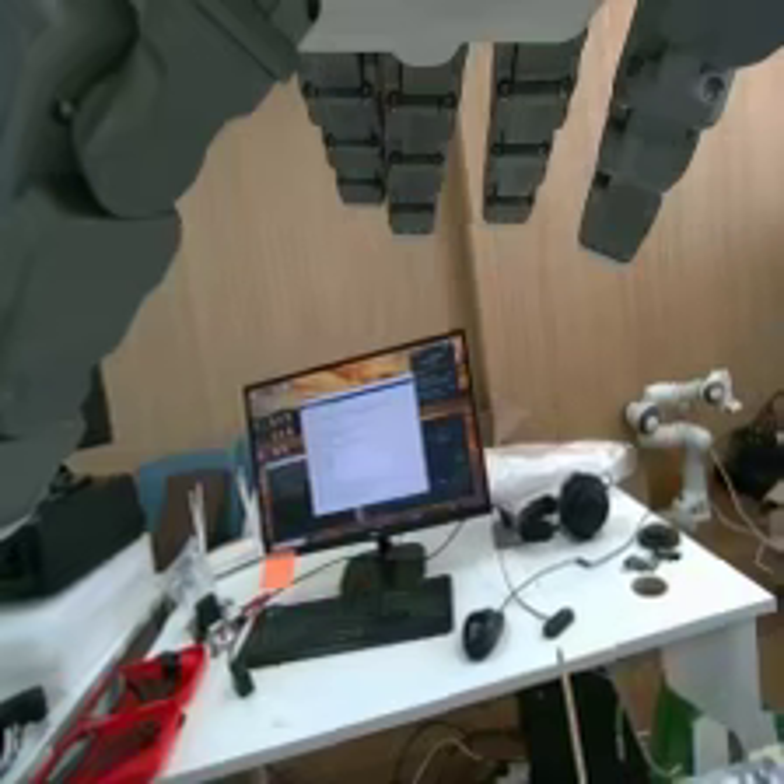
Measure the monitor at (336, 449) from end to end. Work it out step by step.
Physical size: about 52.5 cm
Opposite edges: (254, 465), (478, 424)
Size in pixels = sqrt((478 - 254)^2 + (465 - 424)^2) = 228 px
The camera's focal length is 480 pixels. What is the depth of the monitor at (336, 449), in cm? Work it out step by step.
Distance = focal length * physical size / size in pixels = 480 * 52.5 / 228 = 110.5 cm
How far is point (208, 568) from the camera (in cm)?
123.2
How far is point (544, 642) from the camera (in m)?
0.80
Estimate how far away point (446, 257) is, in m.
2.74
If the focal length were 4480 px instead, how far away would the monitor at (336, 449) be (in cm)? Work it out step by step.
Distance = focal length * physical size / size in pixels = 4480 * 52.5 / 228 = 1031.6 cm
